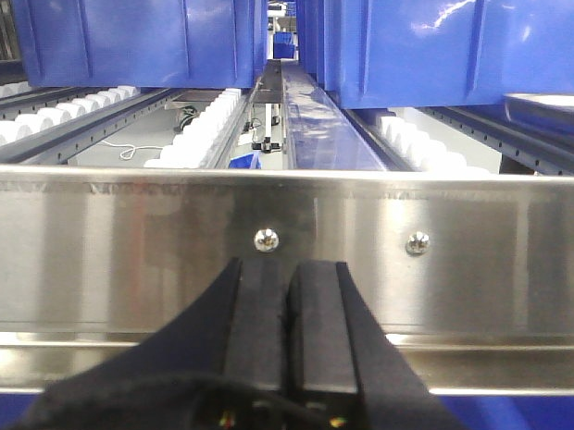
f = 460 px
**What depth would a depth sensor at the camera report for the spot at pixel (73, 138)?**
41.2 cm

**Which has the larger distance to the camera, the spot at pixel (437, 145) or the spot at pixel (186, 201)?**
The spot at pixel (437, 145)

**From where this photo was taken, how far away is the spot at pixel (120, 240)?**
18.5 cm

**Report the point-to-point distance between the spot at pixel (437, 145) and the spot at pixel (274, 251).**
18.2 cm

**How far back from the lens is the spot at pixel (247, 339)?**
8.0 cm

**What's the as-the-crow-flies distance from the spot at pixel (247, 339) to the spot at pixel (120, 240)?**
12.2 cm

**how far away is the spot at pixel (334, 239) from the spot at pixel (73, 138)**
31.8 cm

